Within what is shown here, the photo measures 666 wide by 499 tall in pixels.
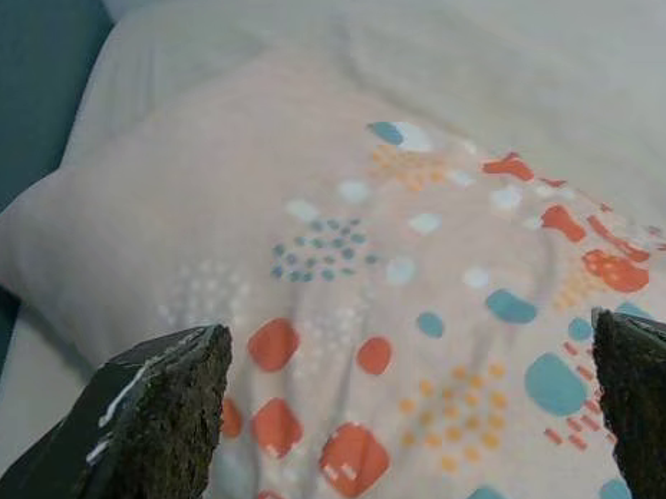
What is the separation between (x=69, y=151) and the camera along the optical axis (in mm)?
745

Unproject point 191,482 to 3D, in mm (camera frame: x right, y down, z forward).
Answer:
(-22, 37, 90)

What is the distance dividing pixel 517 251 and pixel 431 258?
0.165 ft

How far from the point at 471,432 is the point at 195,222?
22.0cm

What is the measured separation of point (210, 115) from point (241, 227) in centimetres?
14.8

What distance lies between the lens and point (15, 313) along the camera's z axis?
57.1cm

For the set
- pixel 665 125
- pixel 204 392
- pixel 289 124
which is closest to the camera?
pixel 204 392

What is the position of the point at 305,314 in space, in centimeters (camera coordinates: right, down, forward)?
(-1.6, 3.7, 32.4)

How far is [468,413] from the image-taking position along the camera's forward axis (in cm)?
27.9

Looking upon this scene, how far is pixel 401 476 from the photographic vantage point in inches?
10.37

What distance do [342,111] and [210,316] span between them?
0.206 metres

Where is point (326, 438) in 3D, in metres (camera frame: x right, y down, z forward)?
(-0.004, 0.095, 0.288)

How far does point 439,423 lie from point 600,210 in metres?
0.219

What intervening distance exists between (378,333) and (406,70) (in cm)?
50.5

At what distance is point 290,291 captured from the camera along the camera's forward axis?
1.099 feet

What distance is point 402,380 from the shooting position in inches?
11.48

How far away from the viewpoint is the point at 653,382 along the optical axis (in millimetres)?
84

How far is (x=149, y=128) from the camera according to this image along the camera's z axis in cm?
48.5

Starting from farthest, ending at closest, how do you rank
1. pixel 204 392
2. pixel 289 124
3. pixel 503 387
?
pixel 289 124 → pixel 503 387 → pixel 204 392

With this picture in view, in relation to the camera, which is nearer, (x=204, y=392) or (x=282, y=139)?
(x=204, y=392)

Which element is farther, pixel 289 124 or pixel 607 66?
pixel 607 66

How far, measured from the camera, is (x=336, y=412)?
0.954 feet

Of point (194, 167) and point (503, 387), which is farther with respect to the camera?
point (194, 167)
